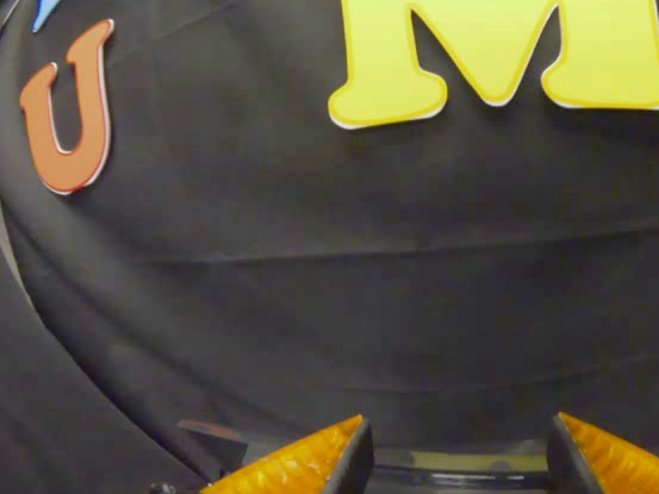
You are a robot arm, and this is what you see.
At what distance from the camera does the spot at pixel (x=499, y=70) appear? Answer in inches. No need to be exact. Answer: 12 in.
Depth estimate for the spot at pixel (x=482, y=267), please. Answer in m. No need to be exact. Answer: 0.42 m.
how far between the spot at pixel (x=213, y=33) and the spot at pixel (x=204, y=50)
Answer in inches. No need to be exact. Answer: 1 in.
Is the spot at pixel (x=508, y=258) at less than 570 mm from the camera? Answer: Yep.
